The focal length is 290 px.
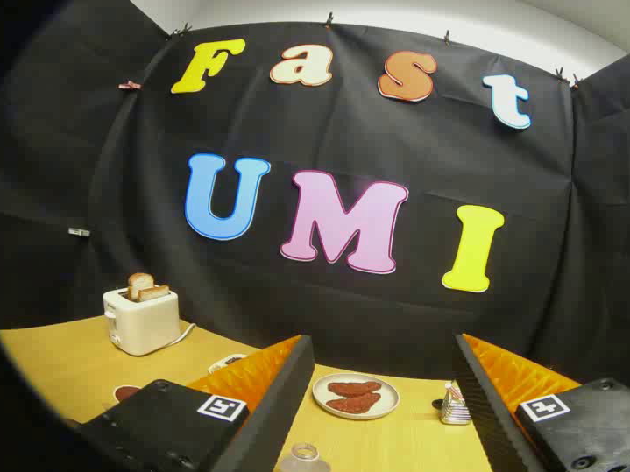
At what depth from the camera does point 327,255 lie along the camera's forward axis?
0.847 metres

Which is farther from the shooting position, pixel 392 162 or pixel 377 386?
pixel 392 162

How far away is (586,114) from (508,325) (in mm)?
919

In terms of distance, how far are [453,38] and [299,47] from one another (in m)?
0.642

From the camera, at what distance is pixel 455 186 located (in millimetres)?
766

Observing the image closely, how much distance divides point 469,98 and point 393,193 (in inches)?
18.85

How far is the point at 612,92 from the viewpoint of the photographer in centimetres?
43.6

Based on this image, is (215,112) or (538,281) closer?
(538,281)

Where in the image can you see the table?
(382, 454)

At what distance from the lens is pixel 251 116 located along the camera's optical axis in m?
0.926

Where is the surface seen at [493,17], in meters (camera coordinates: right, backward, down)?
(0.759, -0.777, -1.237)

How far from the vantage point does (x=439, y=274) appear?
2.529 feet

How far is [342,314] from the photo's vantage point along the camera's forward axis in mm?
835

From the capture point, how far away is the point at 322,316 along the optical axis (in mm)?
849

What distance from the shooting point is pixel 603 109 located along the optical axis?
49.8cm

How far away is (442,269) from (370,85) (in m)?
0.733

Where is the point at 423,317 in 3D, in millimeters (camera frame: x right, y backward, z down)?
(309, -779, 284)

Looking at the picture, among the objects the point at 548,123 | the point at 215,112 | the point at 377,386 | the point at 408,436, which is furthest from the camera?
the point at 215,112
